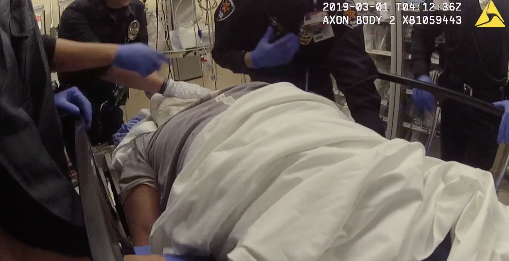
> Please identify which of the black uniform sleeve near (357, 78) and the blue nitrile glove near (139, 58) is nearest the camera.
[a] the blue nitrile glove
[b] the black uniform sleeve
[a] the blue nitrile glove
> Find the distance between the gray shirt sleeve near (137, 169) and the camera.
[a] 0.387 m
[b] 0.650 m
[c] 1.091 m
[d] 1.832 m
[d] 1.832 m
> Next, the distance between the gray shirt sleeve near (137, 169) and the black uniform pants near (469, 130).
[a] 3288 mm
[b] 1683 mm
[b] 1683 mm
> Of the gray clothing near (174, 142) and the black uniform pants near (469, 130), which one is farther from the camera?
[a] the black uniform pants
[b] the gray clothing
[a] the black uniform pants
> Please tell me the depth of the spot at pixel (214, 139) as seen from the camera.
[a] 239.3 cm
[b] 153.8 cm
[b] 153.8 cm
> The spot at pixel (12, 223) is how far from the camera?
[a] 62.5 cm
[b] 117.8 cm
[b] 117.8 cm
